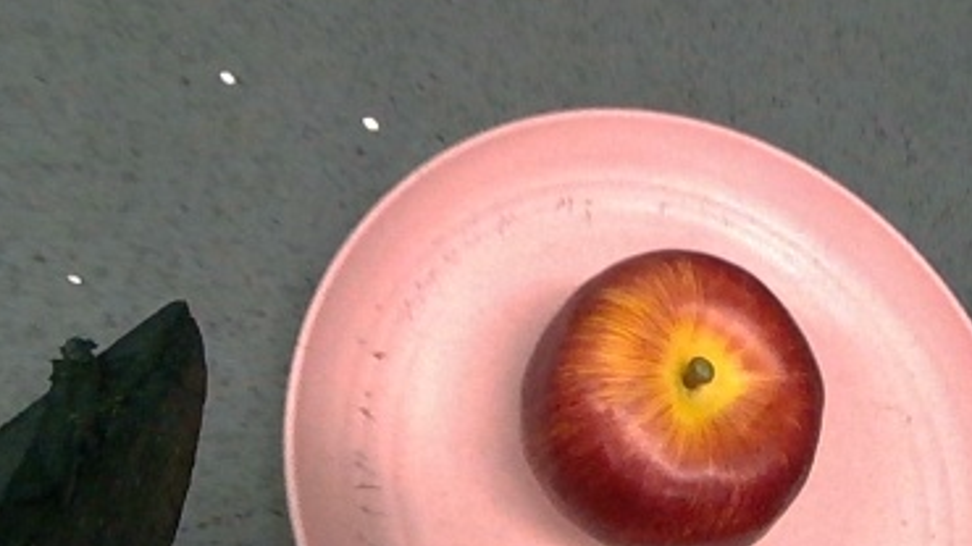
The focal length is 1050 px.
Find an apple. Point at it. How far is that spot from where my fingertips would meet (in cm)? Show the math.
Where the fingertips would meet: at (640, 345), depth ≈ 10.2 cm
Apple: at (673, 381), depth ≈ 25.7 cm
Forward = object depth − fingertip depth = 25.7 − 10.2 = 15.5 cm
Right of the fingertips ≈ 2.4 cm
Down from the fingertips ≈ 3.7 cm
Straight-line distance = √(forward² + right² + down²) = √(15.5² + 2.4² + 3.7²) = 16.1 cm
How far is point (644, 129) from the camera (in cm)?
36.4
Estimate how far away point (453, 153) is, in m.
0.335
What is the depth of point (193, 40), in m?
0.377
